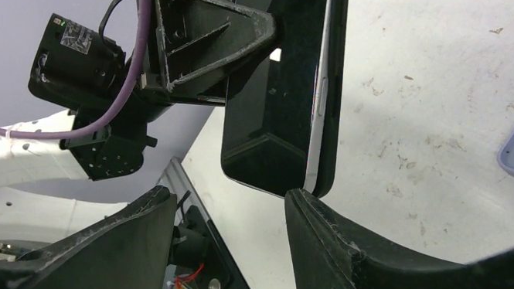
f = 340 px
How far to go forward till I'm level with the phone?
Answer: 4.3cm
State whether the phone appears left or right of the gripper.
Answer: Right
